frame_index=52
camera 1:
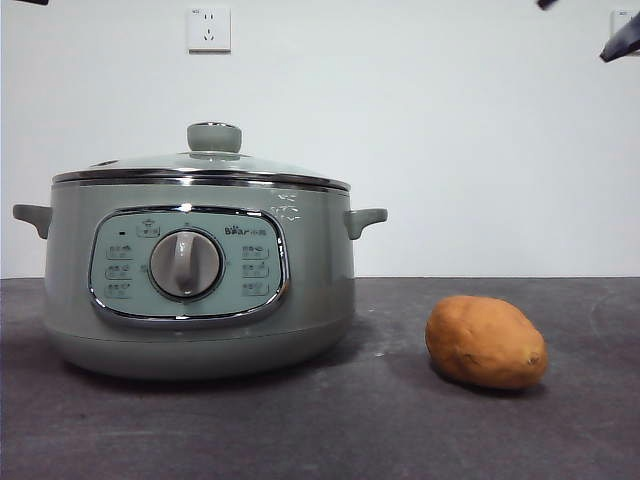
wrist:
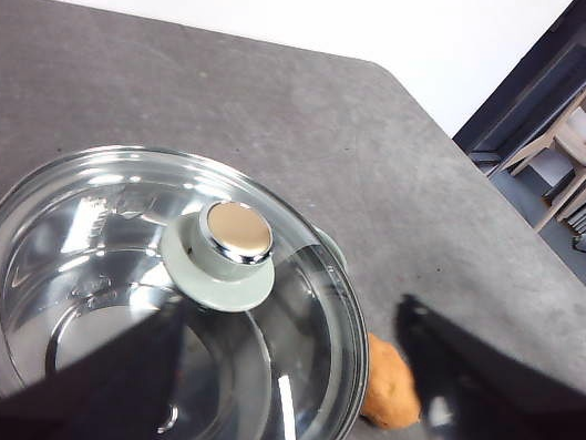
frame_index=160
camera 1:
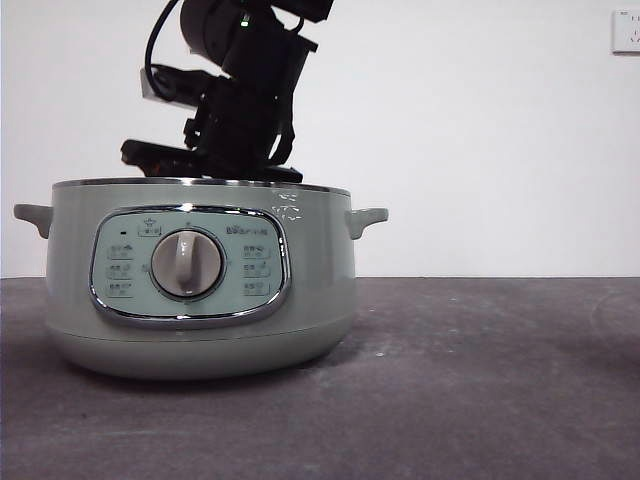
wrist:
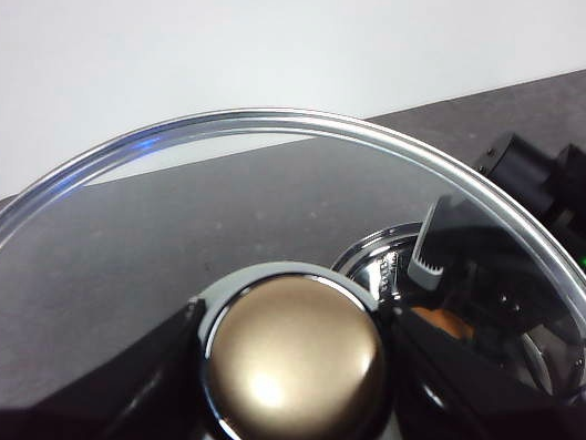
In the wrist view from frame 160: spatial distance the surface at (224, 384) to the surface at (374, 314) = 38 millimetres
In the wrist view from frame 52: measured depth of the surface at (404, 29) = 1077 millimetres
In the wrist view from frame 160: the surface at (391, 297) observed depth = 397 millimetres
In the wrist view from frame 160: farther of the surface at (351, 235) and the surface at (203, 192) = the surface at (203, 192)
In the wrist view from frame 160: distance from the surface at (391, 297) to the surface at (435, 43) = 604 millimetres
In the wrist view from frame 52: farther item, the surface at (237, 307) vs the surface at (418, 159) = the surface at (418, 159)
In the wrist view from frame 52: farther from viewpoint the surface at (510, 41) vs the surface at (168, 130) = the surface at (510, 41)
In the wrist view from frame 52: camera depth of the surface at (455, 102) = 1450 millimetres
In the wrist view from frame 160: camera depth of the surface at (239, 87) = 821 millimetres
